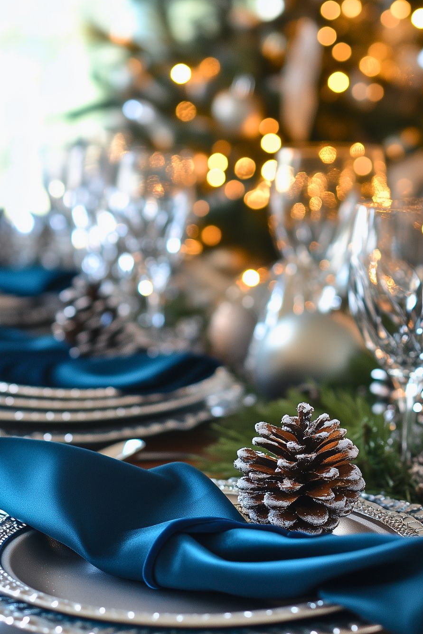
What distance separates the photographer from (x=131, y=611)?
346 millimetres

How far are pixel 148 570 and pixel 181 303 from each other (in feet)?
2.91

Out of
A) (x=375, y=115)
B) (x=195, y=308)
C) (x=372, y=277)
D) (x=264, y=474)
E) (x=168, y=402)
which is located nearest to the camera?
(x=264, y=474)

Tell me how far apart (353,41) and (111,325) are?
5.74 feet

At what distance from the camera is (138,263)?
108 centimetres

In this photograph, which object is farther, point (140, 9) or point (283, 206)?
point (140, 9)

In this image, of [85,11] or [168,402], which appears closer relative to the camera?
[168,402]

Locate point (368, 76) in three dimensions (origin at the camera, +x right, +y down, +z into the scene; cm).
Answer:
(42, -65, 238)

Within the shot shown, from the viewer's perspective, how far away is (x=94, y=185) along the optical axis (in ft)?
4.07

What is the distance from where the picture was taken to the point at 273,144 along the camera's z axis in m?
2.52

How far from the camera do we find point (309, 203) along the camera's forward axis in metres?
0.87

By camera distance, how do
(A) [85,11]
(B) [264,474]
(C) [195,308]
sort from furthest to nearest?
(A) [85,11] → (C) [195,308] → (B) [264,474]

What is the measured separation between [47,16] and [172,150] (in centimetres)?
149

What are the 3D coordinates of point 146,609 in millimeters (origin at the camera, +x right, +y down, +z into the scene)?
(-28, 125, 371)

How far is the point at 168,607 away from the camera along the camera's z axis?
37 centimetres

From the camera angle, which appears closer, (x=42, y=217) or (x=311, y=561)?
(x=311, y=561)

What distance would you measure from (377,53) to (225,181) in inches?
22.6

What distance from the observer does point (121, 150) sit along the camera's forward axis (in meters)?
1.33

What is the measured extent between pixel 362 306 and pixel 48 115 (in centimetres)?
330

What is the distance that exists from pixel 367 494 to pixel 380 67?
2.04m

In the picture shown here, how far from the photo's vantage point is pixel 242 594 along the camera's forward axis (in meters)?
0.36

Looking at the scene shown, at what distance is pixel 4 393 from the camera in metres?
0.74

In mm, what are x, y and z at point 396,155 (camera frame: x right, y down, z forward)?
(499, -434, 2368)
